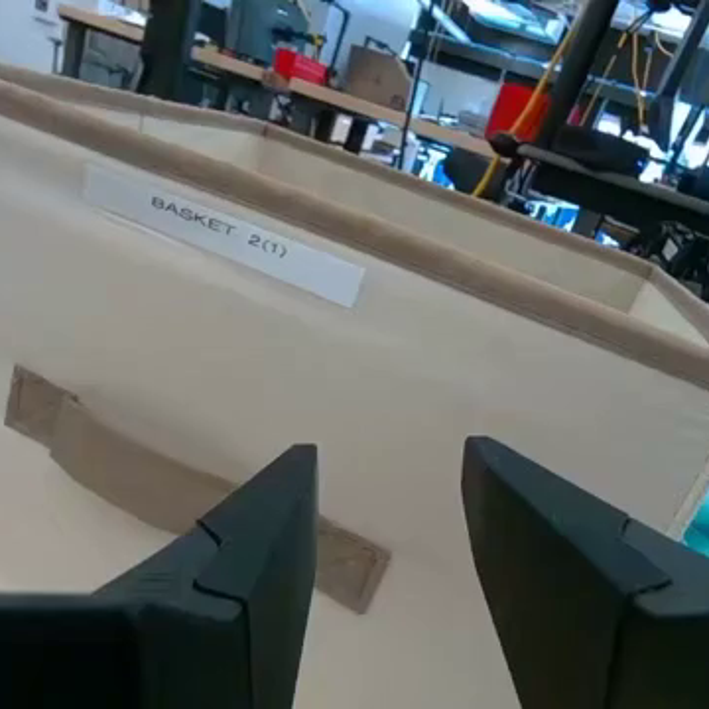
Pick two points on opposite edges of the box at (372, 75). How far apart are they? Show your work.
True size ≈ 32.7 cm
Endpoints: (347, 68), (410, 86)
Size in pixels = √((410 - 347)² + (86 - 68)²) = 66 px
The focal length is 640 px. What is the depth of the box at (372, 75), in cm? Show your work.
Distance from the camera = focal length × true size / size in pixels = 640 × 32.7 / 66 = 317.1 cm
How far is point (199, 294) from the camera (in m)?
0.200
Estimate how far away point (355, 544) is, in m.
0.206
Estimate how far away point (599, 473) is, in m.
0.173
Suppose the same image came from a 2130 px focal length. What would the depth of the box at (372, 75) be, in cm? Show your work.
Distance from the camera = focal length × true size / size in pixels = 2130 × 32.7 / 66 = 1055.3 cm
